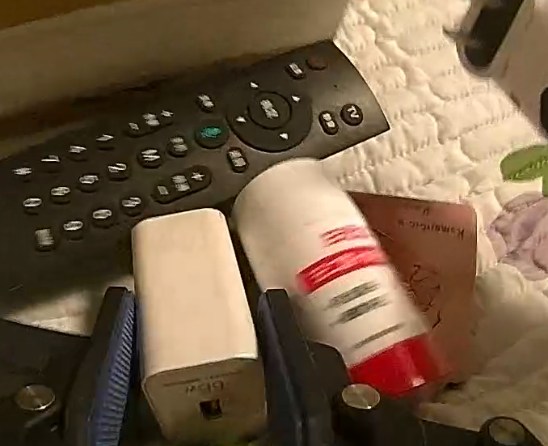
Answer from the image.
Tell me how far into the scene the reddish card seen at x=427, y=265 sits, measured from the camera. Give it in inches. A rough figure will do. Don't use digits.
Six inches
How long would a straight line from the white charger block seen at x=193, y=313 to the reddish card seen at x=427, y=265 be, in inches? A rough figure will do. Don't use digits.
Four inches
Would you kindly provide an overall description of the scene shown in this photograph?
Several everyday items lie close together on quilted, pale fabric with a floral pattern. A black remote control lies behind a white block, a white cylindrical container with red markings and a reddish card. The dark fingers of a gripper are positioned on either side of the white block.
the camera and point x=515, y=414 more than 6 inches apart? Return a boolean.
False
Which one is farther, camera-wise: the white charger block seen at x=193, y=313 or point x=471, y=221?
Point x=471, y=221
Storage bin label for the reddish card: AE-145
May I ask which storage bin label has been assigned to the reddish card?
The reddish card has been assigned to storage bin AE-145.
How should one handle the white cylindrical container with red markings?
It should be grasped gently around its sides and kept steady so that it does not roll.
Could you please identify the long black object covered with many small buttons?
A remote control.
